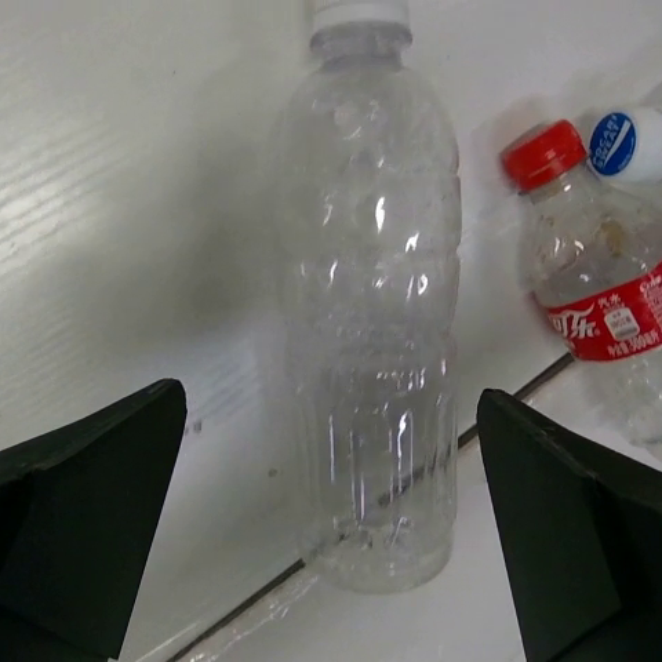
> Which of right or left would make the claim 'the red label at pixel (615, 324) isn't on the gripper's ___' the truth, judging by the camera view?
left
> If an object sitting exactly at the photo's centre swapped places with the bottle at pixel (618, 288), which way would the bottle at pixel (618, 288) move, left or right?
left
